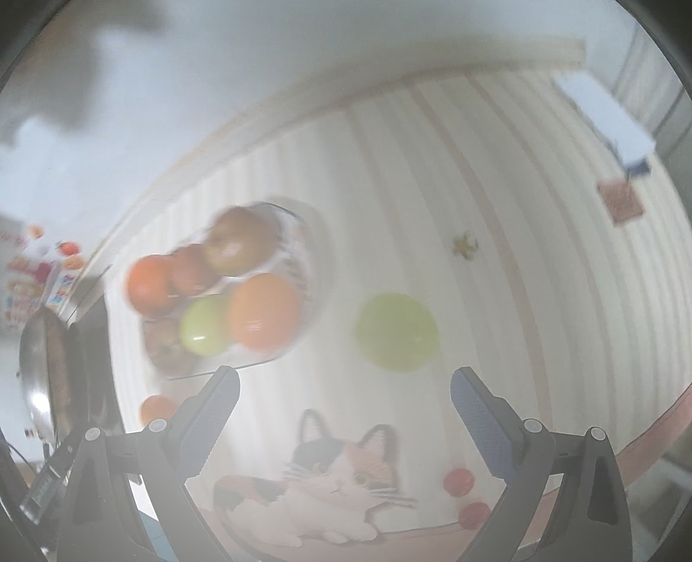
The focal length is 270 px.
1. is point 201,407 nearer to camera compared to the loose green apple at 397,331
Yes.
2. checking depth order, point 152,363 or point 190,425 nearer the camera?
point 190,425
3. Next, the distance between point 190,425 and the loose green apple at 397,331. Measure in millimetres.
135
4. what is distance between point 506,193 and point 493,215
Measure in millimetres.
29
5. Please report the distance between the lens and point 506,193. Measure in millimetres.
200
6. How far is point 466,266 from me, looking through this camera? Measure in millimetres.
206
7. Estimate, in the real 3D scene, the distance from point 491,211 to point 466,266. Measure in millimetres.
58
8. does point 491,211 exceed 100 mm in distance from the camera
Yes.
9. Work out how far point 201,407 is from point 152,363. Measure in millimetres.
209
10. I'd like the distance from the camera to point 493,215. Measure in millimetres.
203
